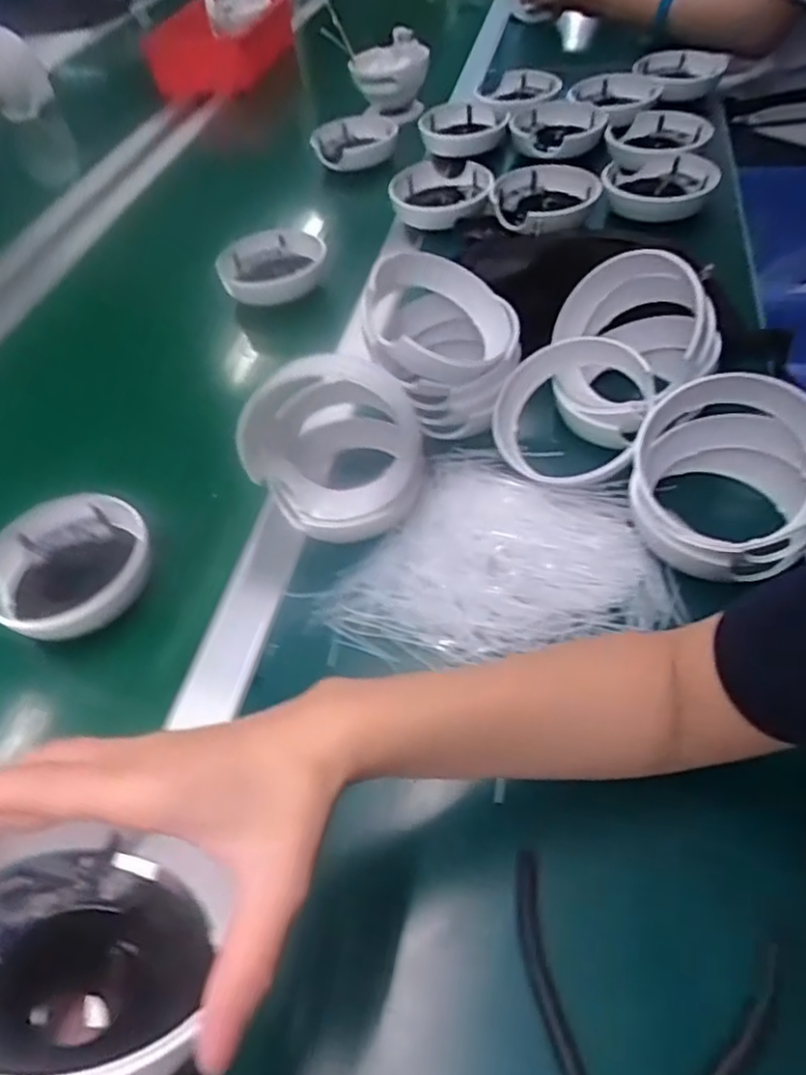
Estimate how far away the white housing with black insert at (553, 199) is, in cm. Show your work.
Opposite edges: (490, 196), (600, 196)
Physical size ≈ 12.6 cm
Apparent size = 600 - 490 = 110 px
Focal length ≈ 670 px
Depth = focal length · physical size / apparent size = 670 · 12.6 / 110 = 76.7 cm
